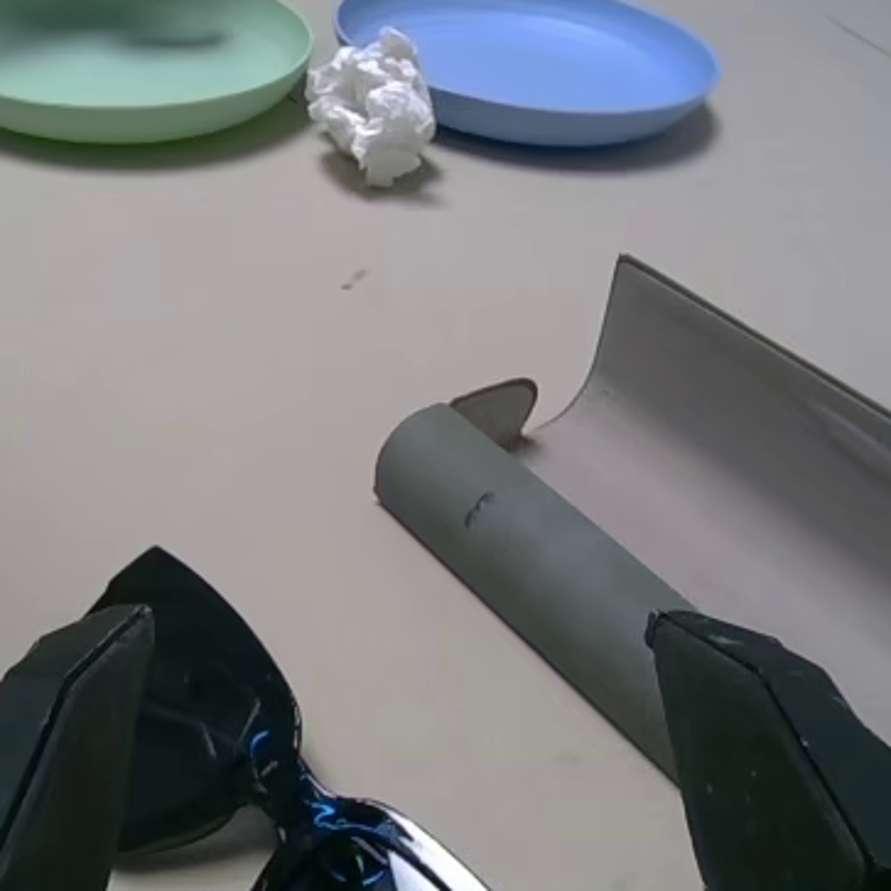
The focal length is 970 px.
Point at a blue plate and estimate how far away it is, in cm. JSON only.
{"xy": [533, 62], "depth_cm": 49.8}
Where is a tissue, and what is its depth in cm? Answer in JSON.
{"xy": [369, 99], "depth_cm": 38.0}
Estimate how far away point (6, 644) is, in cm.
21.8
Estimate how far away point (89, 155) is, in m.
0.390
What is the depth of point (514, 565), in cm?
23.2
